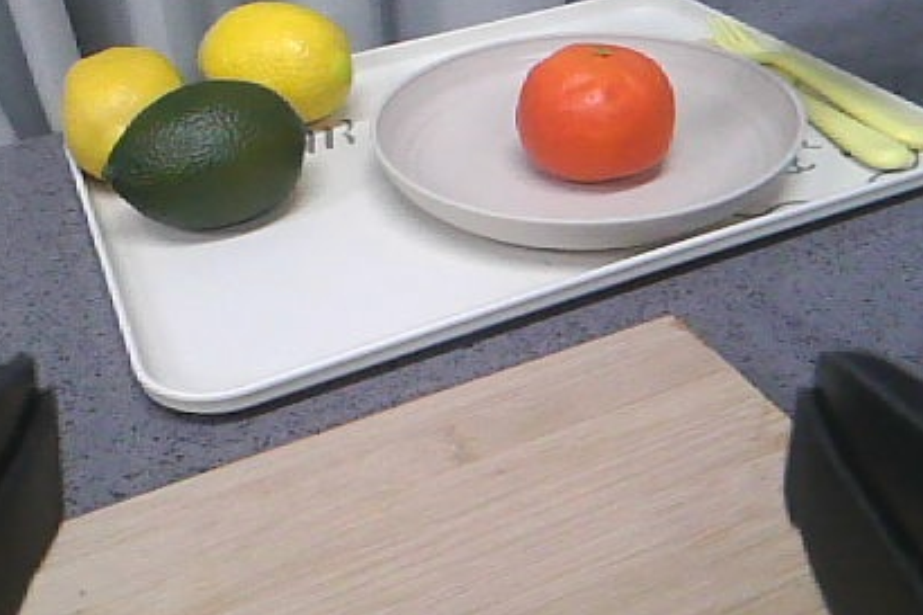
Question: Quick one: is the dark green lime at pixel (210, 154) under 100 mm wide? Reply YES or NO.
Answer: YES

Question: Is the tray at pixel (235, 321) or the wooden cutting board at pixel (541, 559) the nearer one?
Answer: the wooden cutting board

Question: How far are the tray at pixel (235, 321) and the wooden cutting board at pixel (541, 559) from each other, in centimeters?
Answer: 17.4 cm

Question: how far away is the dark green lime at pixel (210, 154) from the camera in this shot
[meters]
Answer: 0.461 m

